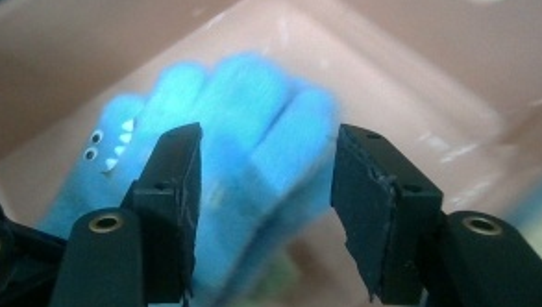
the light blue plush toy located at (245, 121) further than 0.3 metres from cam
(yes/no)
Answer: No.
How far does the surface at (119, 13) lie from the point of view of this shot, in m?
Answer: 0.201 metres.
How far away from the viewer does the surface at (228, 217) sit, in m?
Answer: 0.125 metres.
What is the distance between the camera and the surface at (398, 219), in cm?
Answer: 7.5 centimetres.
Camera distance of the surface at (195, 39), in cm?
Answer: 24.1 centimetres.
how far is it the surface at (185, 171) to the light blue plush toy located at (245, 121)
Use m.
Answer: 0.058 metres.
